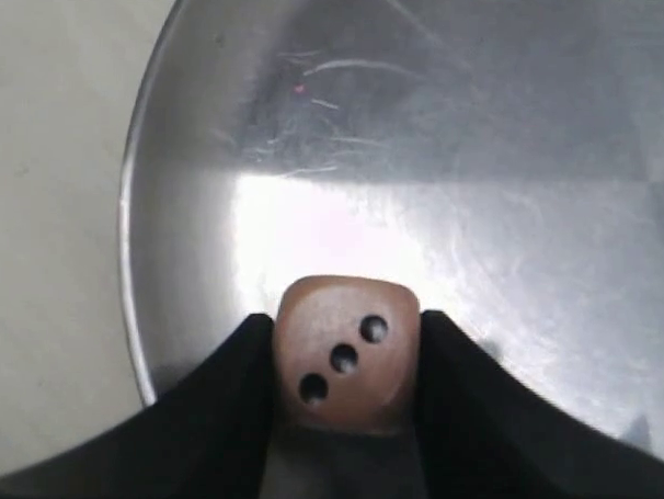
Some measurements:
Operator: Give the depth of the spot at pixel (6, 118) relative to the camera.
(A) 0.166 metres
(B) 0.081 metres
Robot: A
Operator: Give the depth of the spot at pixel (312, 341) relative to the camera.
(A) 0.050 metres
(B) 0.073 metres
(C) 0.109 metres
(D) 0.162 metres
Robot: C
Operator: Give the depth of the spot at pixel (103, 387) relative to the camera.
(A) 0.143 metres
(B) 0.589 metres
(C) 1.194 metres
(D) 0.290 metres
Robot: A
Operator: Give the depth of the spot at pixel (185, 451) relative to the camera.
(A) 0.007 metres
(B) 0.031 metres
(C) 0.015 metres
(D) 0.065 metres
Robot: D
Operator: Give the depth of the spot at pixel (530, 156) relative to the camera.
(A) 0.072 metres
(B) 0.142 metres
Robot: B
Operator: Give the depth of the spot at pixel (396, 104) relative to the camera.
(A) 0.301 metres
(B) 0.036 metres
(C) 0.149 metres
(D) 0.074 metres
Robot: C
